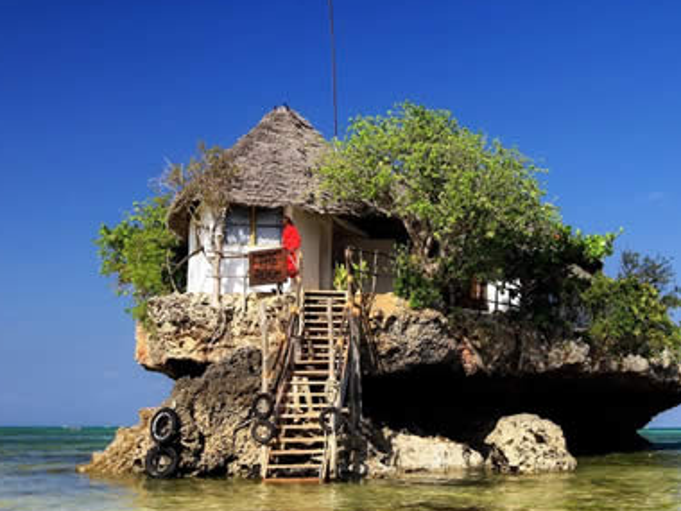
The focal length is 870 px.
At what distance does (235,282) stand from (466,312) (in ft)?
18.5

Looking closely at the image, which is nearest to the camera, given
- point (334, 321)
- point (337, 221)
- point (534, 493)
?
point (534, 493)

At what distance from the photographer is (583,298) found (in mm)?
22815

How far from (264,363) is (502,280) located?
265 inches

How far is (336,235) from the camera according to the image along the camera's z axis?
23797 millimetres

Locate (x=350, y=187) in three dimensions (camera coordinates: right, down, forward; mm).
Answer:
(251, -1592, 20388)

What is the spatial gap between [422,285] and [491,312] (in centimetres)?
233

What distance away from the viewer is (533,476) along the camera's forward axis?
17.9 meters

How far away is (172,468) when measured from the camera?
18.4 metres

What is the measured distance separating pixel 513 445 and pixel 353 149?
781 cm

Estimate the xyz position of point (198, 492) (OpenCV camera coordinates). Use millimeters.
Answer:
(-2437, 4094, 15319)

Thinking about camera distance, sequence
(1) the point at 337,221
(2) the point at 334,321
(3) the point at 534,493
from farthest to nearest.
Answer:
(1) the point at 337,221 → (2) the point at 334,321 → (3) the point at 534,493

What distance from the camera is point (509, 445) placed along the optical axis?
19083 millimetres

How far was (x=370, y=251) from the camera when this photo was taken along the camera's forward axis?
2428 centimetres

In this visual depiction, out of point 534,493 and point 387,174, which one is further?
point 387,174

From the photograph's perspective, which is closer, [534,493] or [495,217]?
[534,493]

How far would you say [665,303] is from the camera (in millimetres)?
24305

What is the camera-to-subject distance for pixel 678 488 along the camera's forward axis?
15631 mm

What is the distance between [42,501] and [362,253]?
11.9 meters

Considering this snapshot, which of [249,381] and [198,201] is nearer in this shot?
[249,381]

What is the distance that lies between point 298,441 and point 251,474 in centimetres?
149

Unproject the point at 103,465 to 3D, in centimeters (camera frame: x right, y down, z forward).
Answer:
(-549, 489, 2088)

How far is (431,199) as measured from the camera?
20206 mm
